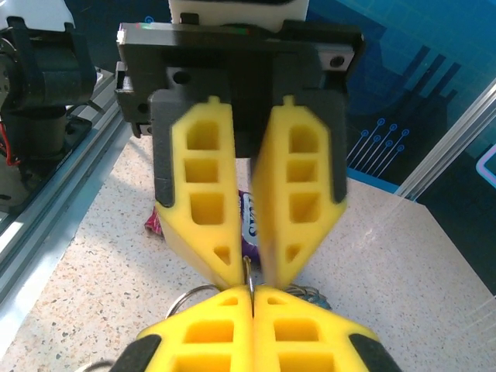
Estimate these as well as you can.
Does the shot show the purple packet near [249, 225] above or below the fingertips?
In the shot, the purple packet near [249, 225] is above the fingertips.
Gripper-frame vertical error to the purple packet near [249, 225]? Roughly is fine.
The gripper should go 14 cm down.
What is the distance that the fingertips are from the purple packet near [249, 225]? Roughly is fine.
Something like 29 cm.
